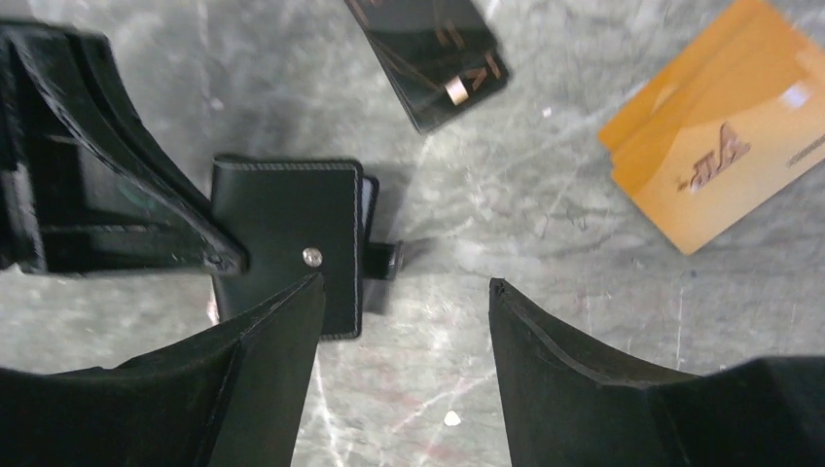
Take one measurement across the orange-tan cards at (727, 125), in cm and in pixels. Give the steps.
Real span ≈ 7.4 cm
Opposite edges: (670, 64), (784, 186)
Span in the image = √((784 − 670)² + (186 − 64)²) = 167 px
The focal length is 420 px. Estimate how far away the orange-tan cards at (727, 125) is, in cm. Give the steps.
Distance from the camera = focal length × real span / span in the image = 420 × 7.4 / 167 = 18.6 cm
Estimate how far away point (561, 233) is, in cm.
21.9
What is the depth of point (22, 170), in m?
0.162
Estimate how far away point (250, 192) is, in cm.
19.8
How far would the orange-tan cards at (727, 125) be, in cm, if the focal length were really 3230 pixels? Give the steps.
Distance from the camera = focal length × real span / span in the image = 3230 × 7.4 / 167 = 143.1 cm
